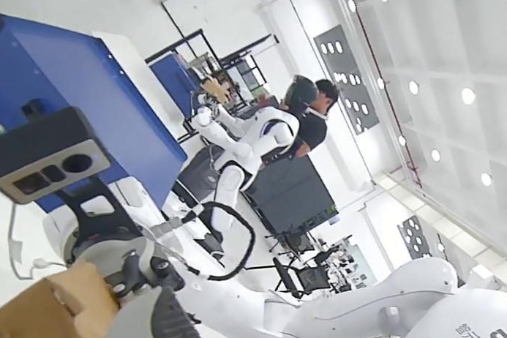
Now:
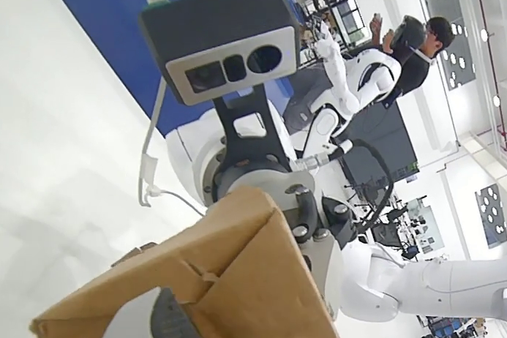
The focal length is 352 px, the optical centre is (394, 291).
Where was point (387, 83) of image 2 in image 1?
[286, 137]
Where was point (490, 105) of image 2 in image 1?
[397, 145]
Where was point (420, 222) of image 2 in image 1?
[348, 261]
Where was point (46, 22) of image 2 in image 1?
out of view
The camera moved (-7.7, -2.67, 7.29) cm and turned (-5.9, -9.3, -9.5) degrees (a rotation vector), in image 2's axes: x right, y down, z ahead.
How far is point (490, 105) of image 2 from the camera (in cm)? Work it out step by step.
In image 1: (397, 145)
Lens distortion: small
With the camera's turn undone = (397, 145) rotated by (5.9, 9.3, 9.5) degrees = (485, 105)
Shift in x = 485 - 490 = -5 px, too small to triangulate
Depth ≈ 672.7 cm
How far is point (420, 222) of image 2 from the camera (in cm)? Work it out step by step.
In image 1: (348, 261)
Lens distortion: small
With the camera's turn undone = (348, 261) rotated by (5.9, 9.3, 9.5) degrees = (414, 222)
Shift in x = 414 - 420 = -6 px, too small to triangulate
Depth ≈ 633.1 cm
